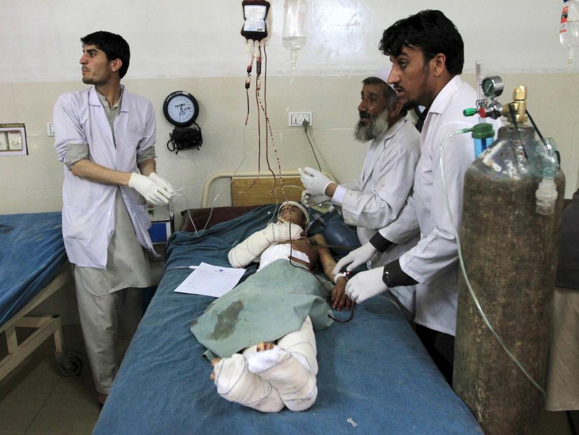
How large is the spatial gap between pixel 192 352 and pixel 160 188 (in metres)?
0.88

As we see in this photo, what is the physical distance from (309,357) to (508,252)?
23.8 inches

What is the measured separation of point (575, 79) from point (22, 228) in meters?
3.49

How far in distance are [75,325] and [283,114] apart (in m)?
1.93

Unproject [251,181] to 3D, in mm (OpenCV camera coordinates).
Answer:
(-249, -239, 3114)

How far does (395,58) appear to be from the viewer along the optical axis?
1605mm

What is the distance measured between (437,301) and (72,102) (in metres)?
1.81

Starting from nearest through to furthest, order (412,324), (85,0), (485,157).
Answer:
1. (485,157)
2. (412,324)
3. (85,0)

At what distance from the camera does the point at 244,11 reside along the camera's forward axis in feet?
7.26

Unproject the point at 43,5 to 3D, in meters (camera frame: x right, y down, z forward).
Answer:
(-1.46, -1.26, 2.81)

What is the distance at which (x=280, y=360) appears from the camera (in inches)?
43.6

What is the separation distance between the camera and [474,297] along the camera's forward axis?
1.11 meters

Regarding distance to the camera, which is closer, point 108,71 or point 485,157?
point 485,157

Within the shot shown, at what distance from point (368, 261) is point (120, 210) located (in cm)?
120

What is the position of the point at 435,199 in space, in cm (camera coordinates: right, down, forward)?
(41, -5, 134)

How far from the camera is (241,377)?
1.12 meters

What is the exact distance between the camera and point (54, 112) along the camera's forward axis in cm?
220

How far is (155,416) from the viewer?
121 centimetres

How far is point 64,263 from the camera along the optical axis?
8.08 ft

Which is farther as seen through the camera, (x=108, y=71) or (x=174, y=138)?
(x=174, y=138)

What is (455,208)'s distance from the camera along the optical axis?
4.20ft

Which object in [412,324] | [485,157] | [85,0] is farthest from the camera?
[85,0]

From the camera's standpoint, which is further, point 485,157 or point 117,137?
point 117,137
